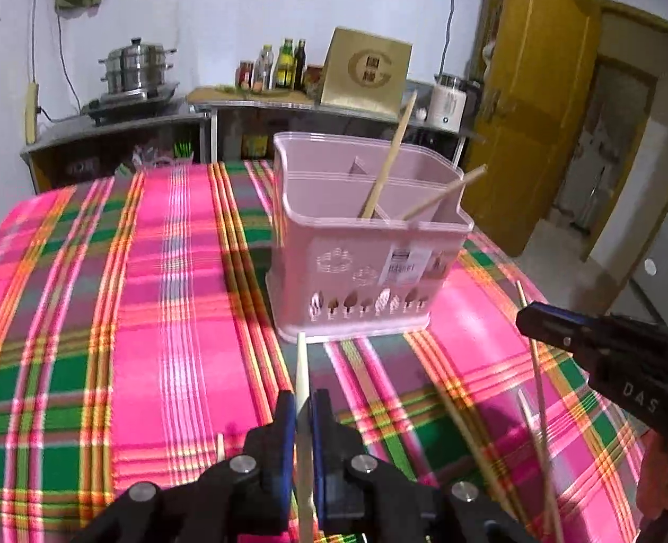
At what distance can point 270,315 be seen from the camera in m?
0.28

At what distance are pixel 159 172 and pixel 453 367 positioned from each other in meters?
0.52

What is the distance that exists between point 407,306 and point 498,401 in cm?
12.0

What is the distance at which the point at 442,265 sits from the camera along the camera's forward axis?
0.839 ft

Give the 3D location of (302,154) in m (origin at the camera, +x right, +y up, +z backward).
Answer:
(-0.024, 0.097, -0.257)

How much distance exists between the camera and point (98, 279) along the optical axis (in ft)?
0.89

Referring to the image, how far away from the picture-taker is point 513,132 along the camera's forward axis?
137.2cm

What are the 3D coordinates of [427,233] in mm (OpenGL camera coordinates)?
(67, 28, -227)

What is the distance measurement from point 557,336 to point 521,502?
0.14 meters

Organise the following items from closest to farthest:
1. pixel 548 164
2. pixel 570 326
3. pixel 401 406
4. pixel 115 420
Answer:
1. pixel 570 326
2. pixel 115 420
3. pixel 401 406
4. pixel 548 164

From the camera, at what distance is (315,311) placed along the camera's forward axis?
0.25 metres

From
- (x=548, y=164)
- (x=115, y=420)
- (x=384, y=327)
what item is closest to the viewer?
(x=115, y=420)

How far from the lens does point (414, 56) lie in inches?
54.66

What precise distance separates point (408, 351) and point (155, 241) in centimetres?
29.4

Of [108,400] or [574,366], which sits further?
[574,366]

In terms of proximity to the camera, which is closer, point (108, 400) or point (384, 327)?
point (108, 400)

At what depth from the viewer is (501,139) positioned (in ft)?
4.51

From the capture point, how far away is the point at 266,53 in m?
1.21

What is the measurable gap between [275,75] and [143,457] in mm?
1530

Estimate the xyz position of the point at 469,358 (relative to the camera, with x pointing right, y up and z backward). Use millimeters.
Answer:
(129, -77, -280)

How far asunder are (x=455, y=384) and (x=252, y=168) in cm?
46.5

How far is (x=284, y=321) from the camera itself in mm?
257

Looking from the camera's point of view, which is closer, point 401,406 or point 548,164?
point 401,406
